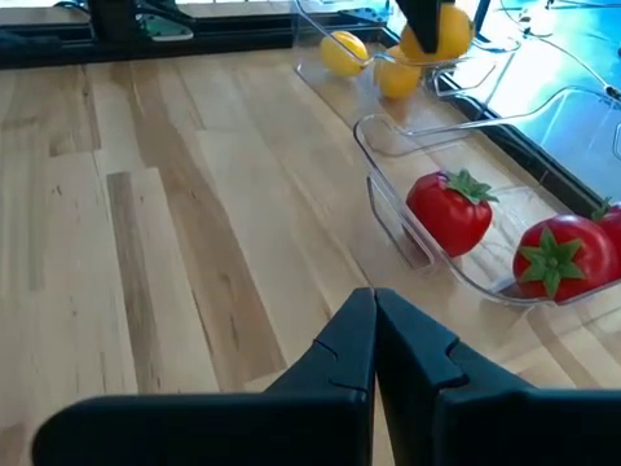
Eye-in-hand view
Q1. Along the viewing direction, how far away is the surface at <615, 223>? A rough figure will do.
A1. Approximately 304 mm.

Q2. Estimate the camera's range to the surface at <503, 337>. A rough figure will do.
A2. Approximately 299 mm.

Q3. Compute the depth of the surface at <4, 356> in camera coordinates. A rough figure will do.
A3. Approximately 266 mm.

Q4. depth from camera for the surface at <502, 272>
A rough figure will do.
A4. Approximately 340 mm.

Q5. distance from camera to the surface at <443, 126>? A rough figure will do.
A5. Approximately 491 mm.

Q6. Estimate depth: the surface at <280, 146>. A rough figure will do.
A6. Approximately 439 mm.

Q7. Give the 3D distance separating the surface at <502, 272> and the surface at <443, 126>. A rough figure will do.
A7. Approximately 219 mm.

